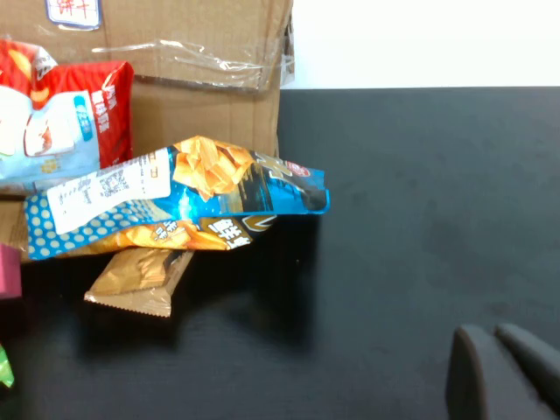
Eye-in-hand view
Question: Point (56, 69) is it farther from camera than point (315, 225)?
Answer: No.

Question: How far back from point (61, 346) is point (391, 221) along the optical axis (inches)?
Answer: Around 4.0 in.

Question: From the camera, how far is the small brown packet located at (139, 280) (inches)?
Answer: Around 14.2 in.

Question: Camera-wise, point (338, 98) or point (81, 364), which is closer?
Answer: Point (81, 364).

